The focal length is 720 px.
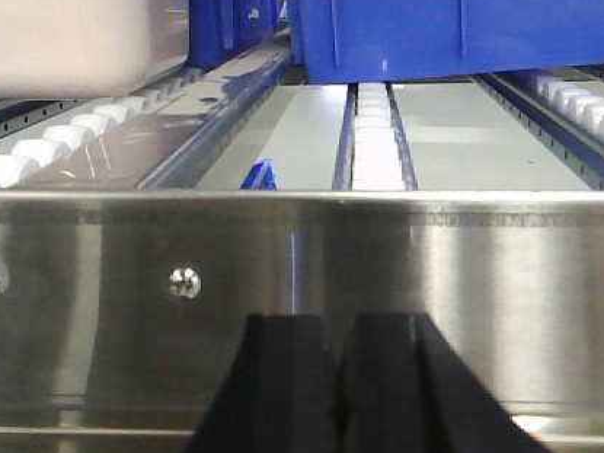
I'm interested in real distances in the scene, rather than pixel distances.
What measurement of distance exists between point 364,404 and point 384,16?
1.615 feet

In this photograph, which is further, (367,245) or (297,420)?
(367,245)

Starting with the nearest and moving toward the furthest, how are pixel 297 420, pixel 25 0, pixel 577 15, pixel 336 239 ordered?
pixel 297 420, pixel 336 239, pixel 25 0, pixel 577 15

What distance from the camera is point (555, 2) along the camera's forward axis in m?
0.529

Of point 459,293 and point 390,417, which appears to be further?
point 459,293

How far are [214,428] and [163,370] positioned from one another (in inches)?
5.02

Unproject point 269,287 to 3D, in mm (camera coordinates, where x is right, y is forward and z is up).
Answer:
(-9, 200, -17)

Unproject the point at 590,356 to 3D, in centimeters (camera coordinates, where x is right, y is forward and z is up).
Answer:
(7.9, 20.1, -3.5)

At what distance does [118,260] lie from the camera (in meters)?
0.204

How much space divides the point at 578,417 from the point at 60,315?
148 mm

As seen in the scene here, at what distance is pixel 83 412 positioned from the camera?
21.9 cm

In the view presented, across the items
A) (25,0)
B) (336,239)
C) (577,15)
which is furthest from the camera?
(577,15)

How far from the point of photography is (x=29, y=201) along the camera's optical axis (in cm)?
20.3

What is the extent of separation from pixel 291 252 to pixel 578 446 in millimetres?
97

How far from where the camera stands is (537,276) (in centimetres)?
19.5

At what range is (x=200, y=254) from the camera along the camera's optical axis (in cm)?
20.1

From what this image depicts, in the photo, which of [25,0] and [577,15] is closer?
[25,0]

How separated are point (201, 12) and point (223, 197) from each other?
0.473m

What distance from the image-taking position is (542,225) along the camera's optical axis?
0.626 ft

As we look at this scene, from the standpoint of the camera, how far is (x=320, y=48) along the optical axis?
0.561 metres

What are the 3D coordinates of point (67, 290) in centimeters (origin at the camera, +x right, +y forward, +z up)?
(-6.5, 20.8, -1.8)

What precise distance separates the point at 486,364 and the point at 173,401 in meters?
0.089

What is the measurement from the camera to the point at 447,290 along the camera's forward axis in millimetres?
198
